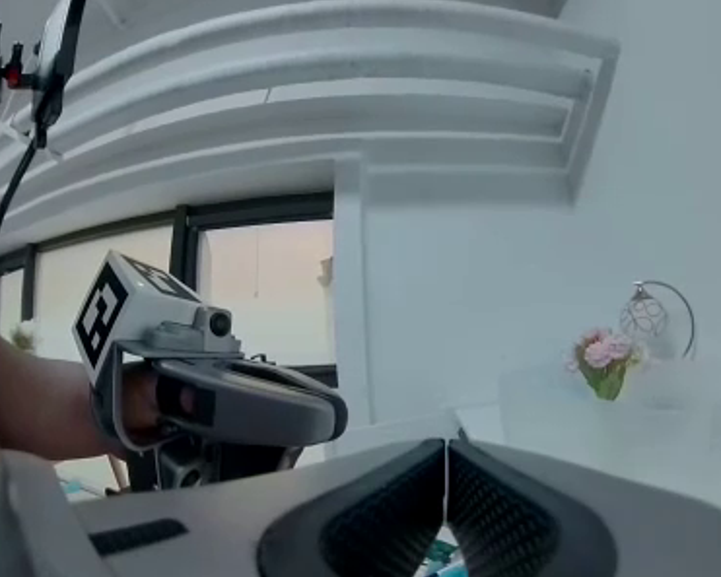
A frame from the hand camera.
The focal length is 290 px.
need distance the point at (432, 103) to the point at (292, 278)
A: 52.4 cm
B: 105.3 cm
B
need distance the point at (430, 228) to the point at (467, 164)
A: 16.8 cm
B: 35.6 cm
B
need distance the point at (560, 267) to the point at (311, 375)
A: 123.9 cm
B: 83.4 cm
A
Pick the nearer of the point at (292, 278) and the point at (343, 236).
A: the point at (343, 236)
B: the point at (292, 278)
A
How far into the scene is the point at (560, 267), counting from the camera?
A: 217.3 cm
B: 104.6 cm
B
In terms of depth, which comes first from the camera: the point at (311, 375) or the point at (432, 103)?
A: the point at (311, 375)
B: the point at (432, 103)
B
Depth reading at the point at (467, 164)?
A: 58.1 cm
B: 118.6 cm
B
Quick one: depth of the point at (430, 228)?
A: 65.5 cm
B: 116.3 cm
B
